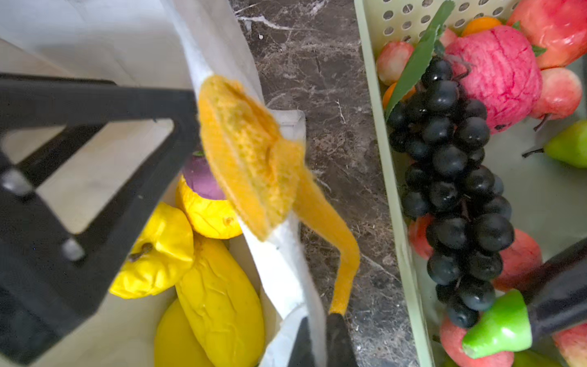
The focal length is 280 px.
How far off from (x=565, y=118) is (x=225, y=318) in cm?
29.5

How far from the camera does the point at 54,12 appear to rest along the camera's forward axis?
0.400 feet

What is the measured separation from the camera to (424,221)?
0.180 metres

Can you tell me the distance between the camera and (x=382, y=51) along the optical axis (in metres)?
0.225

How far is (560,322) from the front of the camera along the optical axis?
12.9 centimetres

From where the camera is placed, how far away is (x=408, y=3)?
0.196 metres

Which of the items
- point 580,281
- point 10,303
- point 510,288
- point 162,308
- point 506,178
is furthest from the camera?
point 162,308

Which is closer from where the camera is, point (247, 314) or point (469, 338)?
point (469, 338)

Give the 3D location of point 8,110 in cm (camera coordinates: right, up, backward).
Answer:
(-6.4, 1.6, -7.0)

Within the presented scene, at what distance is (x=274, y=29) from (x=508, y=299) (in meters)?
0.309

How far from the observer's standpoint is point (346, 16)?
277 millimetres

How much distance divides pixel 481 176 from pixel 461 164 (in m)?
0.013

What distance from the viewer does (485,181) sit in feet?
0.467

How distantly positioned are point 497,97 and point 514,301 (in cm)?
11.3

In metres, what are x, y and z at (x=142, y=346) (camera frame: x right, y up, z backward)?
(-0.125, -0.129, -0.254)

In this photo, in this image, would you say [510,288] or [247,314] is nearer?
[510,288]

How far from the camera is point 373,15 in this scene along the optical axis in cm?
20.0
